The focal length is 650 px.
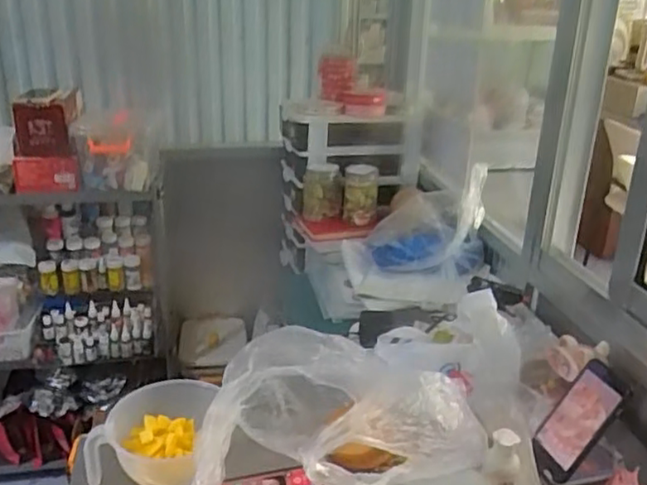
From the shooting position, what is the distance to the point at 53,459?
1.73m

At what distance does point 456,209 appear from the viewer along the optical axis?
1397 mm

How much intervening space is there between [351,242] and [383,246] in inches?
4.27

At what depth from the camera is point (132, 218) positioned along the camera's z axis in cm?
189.4

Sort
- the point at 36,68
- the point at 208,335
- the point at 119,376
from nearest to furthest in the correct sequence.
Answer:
the point at 119,376 → the point at 208,335 → the point at 36,68

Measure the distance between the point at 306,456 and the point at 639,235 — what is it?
0.63 meters

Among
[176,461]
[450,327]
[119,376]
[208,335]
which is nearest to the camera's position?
[176,461]

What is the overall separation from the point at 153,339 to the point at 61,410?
31.5 cm

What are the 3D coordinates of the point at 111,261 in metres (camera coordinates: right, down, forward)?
(-0.580, 0.053, 1.790)

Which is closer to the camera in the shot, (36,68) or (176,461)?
(176,461)

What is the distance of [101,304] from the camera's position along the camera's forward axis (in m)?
1.72

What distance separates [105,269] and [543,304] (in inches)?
45.17

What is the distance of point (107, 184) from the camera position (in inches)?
65.16

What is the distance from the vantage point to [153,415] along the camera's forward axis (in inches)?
34.10

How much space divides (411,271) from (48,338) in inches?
36.90

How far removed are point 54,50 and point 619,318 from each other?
2.29 m

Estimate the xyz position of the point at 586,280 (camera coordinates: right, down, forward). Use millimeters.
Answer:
(442, 63, 1091)

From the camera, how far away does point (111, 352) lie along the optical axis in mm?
1676

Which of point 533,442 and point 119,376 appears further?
point 119,376

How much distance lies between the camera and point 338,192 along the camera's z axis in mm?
1637

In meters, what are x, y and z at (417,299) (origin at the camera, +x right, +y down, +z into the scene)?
(0.183, 0.110, 1.265)

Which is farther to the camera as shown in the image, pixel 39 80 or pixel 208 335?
pixel 39 80

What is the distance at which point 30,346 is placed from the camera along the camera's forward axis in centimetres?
164.3
